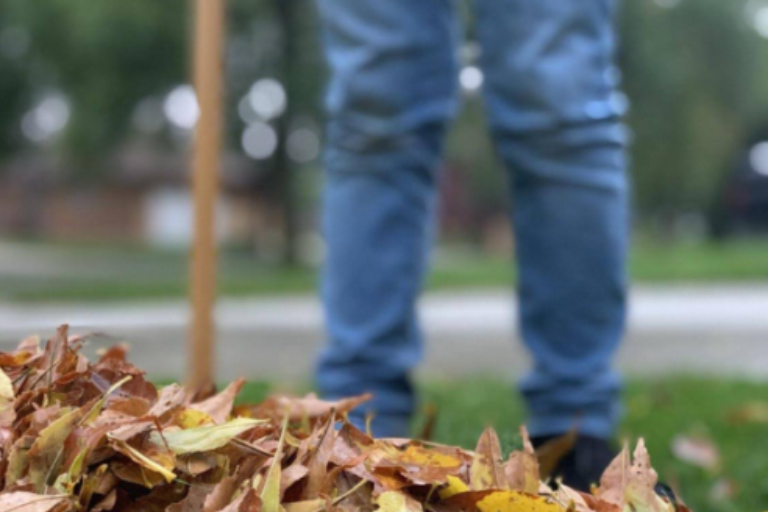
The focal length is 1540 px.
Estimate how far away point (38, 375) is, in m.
0.881
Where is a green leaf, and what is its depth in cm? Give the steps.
Location: (205, 436)
Edges: (150, 440), (264, 423)
Size in the image = sqrt((264 - 150)^2 + (440 - 423)^2) = 115 px
Physical size: about 6.2 cm
Distance from the camera = focal length * physical size / size in the image = 1540 * 6.2 / 115 = 83.0 cm
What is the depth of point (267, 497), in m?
0.780
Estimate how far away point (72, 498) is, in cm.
77.7
